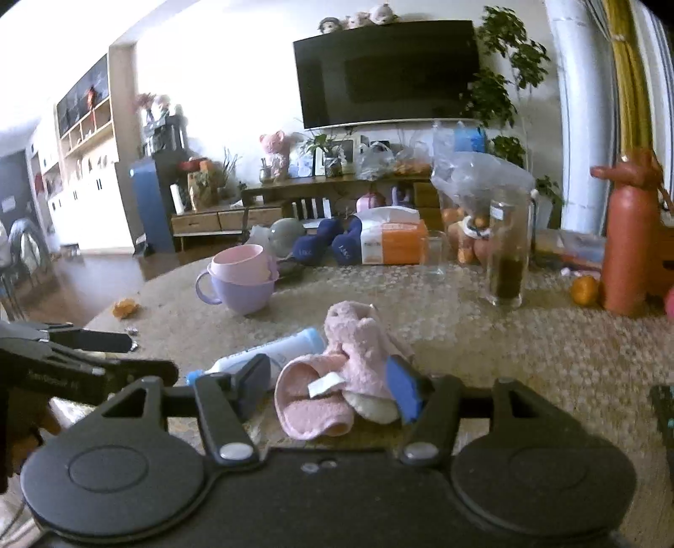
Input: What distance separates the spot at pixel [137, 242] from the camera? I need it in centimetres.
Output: Approximately 275.9 centimetres.
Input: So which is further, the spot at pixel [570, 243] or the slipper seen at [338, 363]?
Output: I'd go with the spot at pixel [570, 243].
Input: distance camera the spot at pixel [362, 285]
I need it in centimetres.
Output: Roughly 55.0 centimetres.
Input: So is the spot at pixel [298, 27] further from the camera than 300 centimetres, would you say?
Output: nope
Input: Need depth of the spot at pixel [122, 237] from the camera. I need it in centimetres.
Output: 282.1 centimetres.
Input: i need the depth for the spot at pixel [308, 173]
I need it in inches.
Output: Maybe 82.4 inches.
